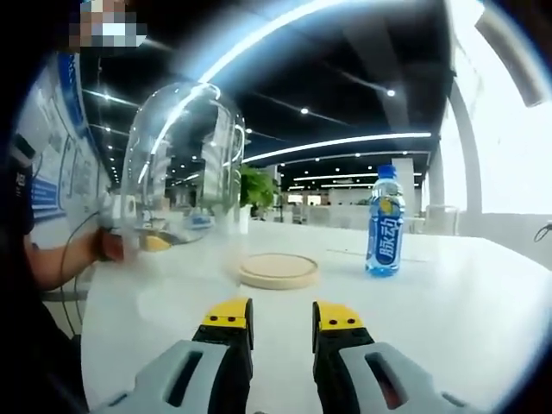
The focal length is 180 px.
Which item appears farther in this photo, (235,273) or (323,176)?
(323,176)

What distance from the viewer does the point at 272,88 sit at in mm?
2527

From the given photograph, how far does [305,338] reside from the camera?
0.469 feet

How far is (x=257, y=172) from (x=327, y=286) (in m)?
0.563

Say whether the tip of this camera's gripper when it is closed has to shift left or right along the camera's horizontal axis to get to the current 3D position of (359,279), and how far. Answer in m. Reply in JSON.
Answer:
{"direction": "right", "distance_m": 0.124}

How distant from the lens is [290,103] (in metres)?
2.929

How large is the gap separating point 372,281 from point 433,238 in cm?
65.3

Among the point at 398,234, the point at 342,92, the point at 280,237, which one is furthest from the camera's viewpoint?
the point at 342,92

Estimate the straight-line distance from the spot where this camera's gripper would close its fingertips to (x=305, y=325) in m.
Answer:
0.077

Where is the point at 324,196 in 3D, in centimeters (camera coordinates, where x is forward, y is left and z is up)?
(466.1, -108.1, 42.8)

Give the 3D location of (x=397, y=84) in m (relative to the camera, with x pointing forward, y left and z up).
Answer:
(1.944, -1.813, 2.033)

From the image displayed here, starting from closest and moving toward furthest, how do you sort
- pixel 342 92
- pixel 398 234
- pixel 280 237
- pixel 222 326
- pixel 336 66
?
pixel 222 326, pixel 398 234, pixel 280 237, pixel 336 66, pixel 342 92

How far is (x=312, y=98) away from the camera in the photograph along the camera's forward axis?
8.961 ft

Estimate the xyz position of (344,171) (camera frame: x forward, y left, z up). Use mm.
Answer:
(4624, -1645, 1111)

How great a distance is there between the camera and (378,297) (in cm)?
21.7

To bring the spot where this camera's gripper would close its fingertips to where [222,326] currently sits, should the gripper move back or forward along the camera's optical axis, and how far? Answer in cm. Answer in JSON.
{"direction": "back", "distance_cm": 5.6}

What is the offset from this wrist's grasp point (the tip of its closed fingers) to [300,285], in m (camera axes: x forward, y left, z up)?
(0.141, -0.016, -0.059)

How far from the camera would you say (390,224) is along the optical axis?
0.933 feet

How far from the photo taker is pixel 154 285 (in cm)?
21.5

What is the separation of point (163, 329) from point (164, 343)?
2.3cm

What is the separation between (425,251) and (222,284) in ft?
1.858

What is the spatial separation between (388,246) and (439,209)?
198.1 centimetres

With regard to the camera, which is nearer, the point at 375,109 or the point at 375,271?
the point at 375,271

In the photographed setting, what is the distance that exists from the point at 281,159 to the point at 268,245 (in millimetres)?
4603

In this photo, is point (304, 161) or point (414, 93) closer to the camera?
point (414, 93)

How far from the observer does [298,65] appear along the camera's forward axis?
1.997 metres

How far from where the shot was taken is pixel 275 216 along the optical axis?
4.539 meters
